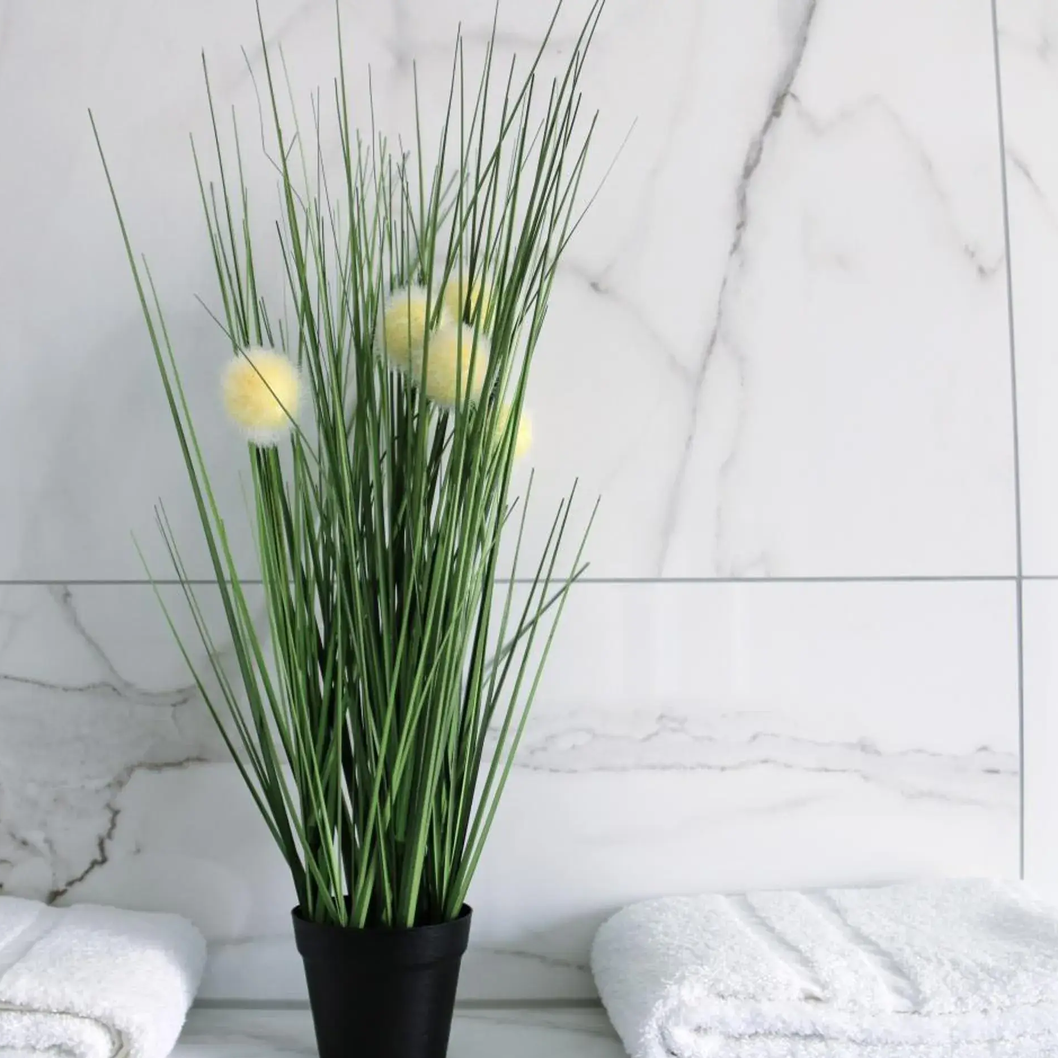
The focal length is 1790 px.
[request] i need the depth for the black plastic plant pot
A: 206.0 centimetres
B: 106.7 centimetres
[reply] B
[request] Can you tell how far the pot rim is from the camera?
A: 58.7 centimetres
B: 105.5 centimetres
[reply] B
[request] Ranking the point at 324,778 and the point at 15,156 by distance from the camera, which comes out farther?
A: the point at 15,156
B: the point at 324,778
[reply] A
